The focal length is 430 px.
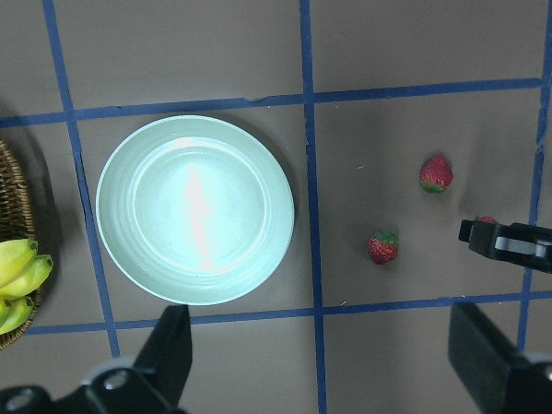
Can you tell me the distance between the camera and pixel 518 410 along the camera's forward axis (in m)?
0.082

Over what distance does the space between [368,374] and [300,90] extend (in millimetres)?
341

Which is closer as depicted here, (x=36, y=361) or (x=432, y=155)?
(x=432, y=155)

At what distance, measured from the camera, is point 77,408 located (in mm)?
98

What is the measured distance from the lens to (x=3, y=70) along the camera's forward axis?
42.3 cm

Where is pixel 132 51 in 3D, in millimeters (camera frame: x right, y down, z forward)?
(-138, -150, 418)

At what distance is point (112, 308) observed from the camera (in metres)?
0.492

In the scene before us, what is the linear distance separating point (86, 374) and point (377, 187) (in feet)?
1.323

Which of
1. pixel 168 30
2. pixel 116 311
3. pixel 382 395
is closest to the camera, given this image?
pixel 168 30

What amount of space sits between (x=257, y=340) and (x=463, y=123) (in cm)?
32.9

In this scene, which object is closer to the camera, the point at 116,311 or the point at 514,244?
the point at 514,244

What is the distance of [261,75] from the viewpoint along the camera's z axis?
1.387 feet

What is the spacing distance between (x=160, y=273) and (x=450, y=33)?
0.380 meters

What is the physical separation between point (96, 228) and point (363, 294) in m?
0.302

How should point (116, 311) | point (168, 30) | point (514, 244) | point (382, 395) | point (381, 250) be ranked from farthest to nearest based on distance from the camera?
point (382, 395) → point (116, 311) → point (381, 250) → point (168, 30) → point (514, 244)

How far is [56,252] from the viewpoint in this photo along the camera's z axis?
47.3 centimetres

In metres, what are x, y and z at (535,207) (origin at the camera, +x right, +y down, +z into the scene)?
(0.281, 0.000, 0.458)

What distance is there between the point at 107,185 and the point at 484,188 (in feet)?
1.278

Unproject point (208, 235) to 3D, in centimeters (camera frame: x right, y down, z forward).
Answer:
(-7.1, 3.0, 46.0)

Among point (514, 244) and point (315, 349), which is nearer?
point (514, 244)

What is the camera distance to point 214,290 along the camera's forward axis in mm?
464

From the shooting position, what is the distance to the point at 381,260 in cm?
45.0

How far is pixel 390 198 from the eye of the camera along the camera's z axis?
17.99 inches
